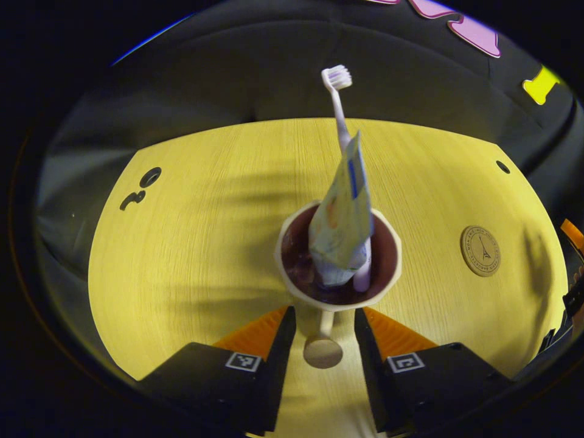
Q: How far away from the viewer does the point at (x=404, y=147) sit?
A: 306 mm
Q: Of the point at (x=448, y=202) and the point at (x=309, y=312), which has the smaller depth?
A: the point at (x=309, y=312)
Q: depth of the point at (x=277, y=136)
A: 331 mm
